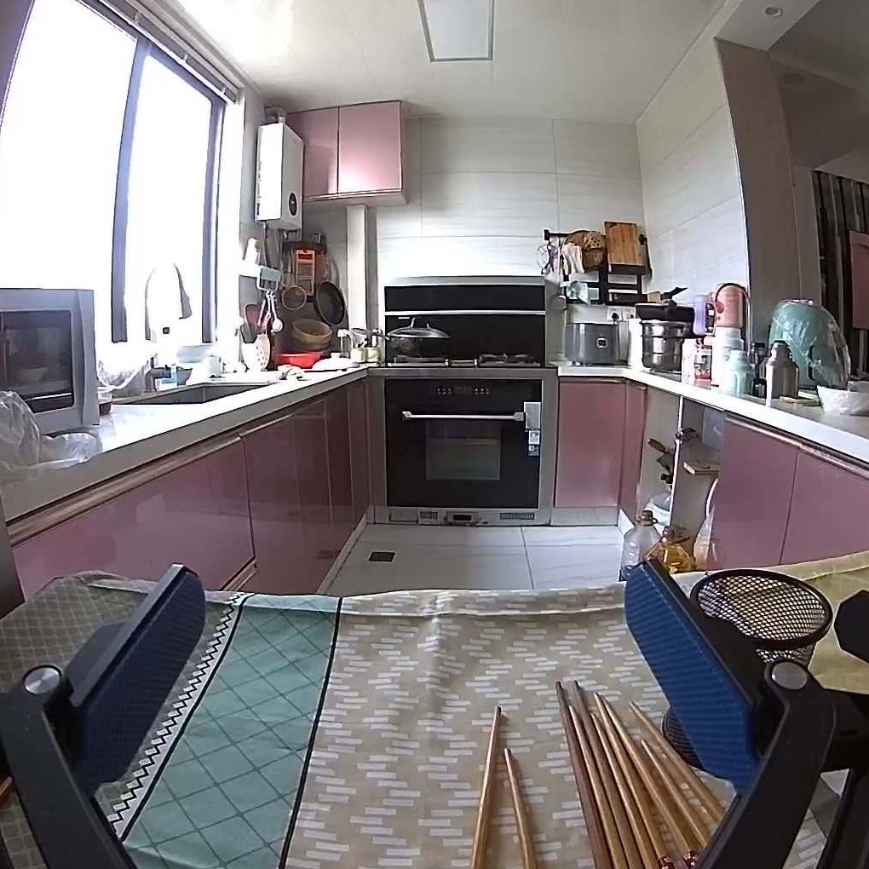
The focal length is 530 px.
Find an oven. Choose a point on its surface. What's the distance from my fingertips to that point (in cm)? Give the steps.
Where the fingertips would meet: pixel (412, 555), depth ≈ 13.1 cm
Oven: pixel (464, 441), depth ≈ 247.6 cm
Ahead = object depth − fingertip depth = 247.6 − 13.1 = 234.5 cm
Right of the fingertips ≈ 24.2 cm
Down from the fingertips ≈ 7.5 cm
Straight-line distance = √(ahead² + right² + down²) = √(234.5² + 24.2² + 7.5²) = 235.9 cm
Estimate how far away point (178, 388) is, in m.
1.611
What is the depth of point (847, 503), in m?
0.716
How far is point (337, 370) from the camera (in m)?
2.197
